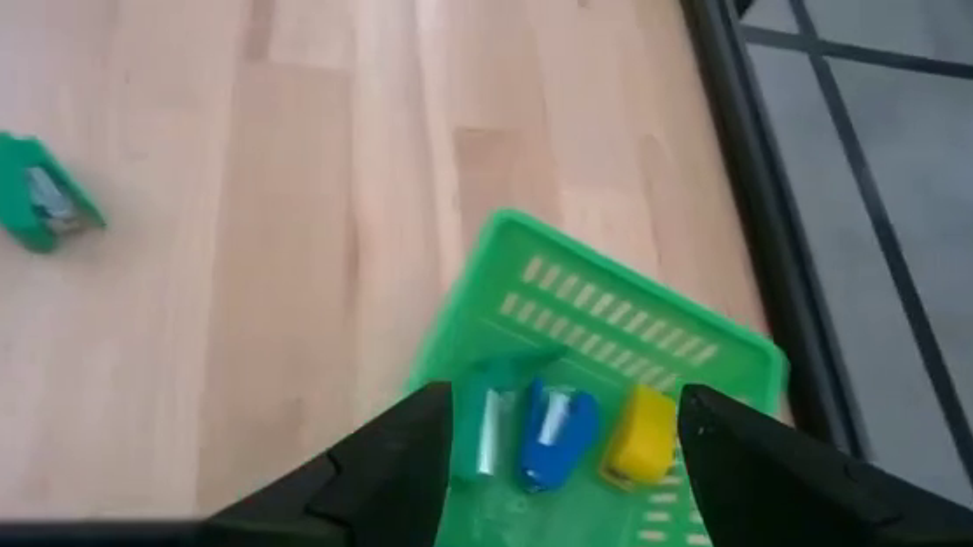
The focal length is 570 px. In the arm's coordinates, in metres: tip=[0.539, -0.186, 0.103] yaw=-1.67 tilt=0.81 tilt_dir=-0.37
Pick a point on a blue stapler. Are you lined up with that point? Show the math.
Blue stapler: at (562, 413)
Spot straight below the gripper: (473, 477)
Error right in the image: about 0.032 m
Error up in the image: about 0.024 m
Image right, in the arm's axes = (cos(yaw), sin(yaw)) = (cos(-1.67), sin(-1.67)) = (-0.099, -0.995)
Image up, in the arm's axes = (-sin(yaw), cos(yaw)) = (0.995, -0.099)
Move = error right * image right + error up * image up = 0.032 * (-0.099, -0.995) + 0.024 * (0.995, -0.099) = (0.021, -0.034) m
Target = tip + move = (0.539, -0.186) + (0.021, -0.034) = (0.560, -0.220) m
Distance to move = sqrt(0.021^2 + (-0.034)^2) = 0.040 m
Lined up (within 0.02 m)? 0.040 >= 0.02, so no
